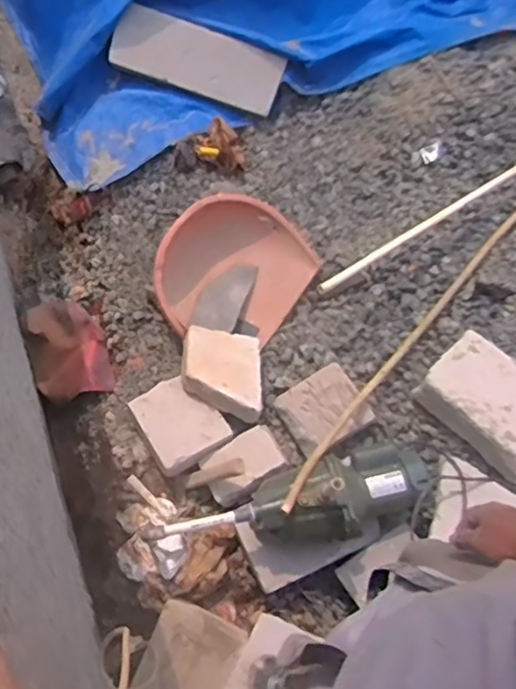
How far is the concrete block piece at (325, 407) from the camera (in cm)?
142.9
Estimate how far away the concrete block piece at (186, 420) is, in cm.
154.4
